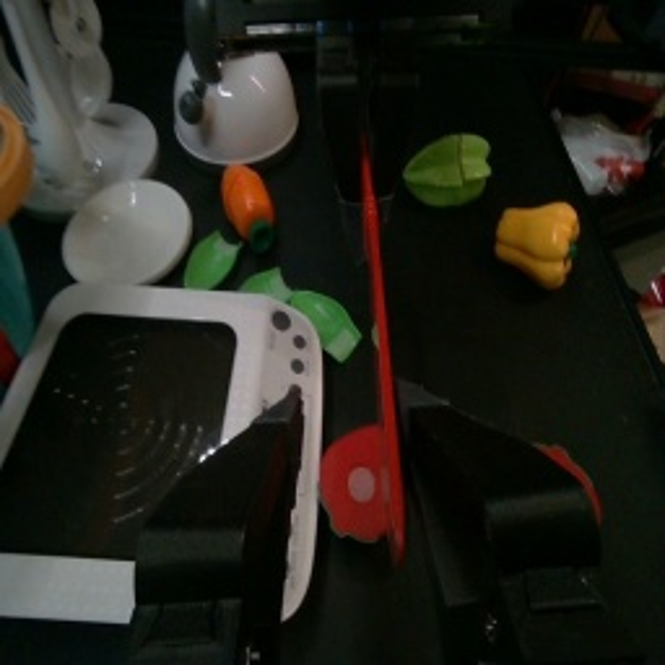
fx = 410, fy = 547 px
Pixel [455, 611] is farther from the camera than pixel [138, 577] by 31 millimetres.
Pixel [453, 614] is farther from the camera than pixel [219, 616] by 31 millimetres.
The depth of pixel [157, 611] is 68 millimetres.
The distance from the camera to pixel [209, 580] is 69 millimetres.
From the lens, pixel [141, 572] is about 69 millimetres away.
A string stretched from pixel [453, 614] to pixel [157, 611] would measure 69 millimetres.
